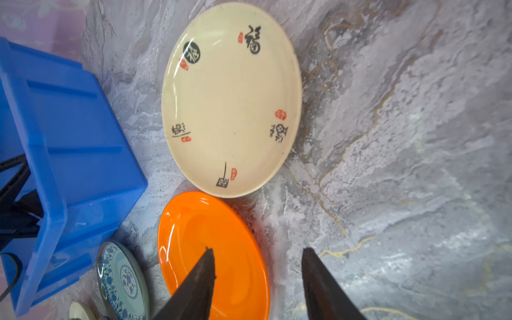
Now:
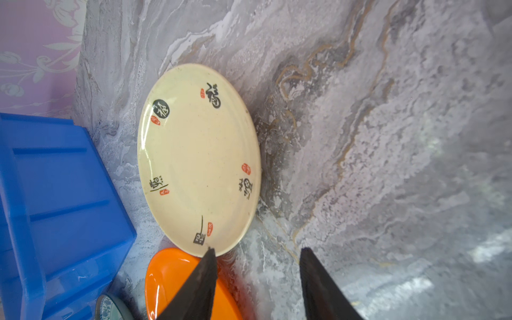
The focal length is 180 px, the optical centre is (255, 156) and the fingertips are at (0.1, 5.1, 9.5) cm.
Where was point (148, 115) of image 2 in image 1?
[177, 58]
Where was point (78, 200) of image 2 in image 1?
[91, 142]
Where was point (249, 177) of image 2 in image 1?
[283, 122]
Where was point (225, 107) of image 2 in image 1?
[265, 53]
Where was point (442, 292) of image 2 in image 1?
[454, 224]
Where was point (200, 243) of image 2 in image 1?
[223, 186]
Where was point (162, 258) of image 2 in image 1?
[180, 201]
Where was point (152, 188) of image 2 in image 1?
[174, 134]
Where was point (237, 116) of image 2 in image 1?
[278, 60]
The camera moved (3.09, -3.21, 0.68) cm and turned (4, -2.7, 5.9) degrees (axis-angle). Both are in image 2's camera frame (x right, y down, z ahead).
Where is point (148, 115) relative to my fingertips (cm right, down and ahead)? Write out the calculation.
In image 1: (177, 58)
Lens distortion: small
Corrected for the turn = (177, 58) rotated by (-4, 2.7, -5.9) degrees = (181, 83)
Shift in x = 181 - 148 = 33 px
Pixels from centre = 181 - 255 = -74 px
Depth = (focal length · move right - pixels from centre · move ahead) / shift = (180 · 3.09 - (-74) · 0.68) / 33 = (556.2 - (-50.32)) / 33 = 606.52 / 33 = 18.4 cm
Right of the camera ≈ -11.0 cm
Down from the camera ≈ -4.0 cm
Offset = (right, down, depth) - fingertips = (-11.0, -4.0, 18.4) - (0.1, 5.1, 9.5) = (-11.1, -9.1, 8.9) cm
Between the fingers? no
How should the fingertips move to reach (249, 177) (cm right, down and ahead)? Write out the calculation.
In image 1: (283, 122)
Lens distortion: small
Corrected for the turn = (283, 122) rotated by (-4, 2.7, -5.9) degrees = (288, 132)
Shift in y = 132 - 177 = -45 px
Pixels from centre = 132 - 156 = -24 px
Depth = (focal length · move down - pixels from centre · move ahead) / shift = (180 · (-3.21) - (-24) · 0.68) / (-45) = (-577.8 - (-16.32)) / (-45) = -561.48 / (-45) = 12.5 cm
Right of the camera ≈ -0.5 cm
Down from the camera ≈ 1.3 cm
Offset = (right, down, depth) - fingertips = (-0.5, 1.3, 12.5) - (0.1, 5.1, 9.5) = (-0.6, -3.8, 3.0) cm
Between the fingers? no
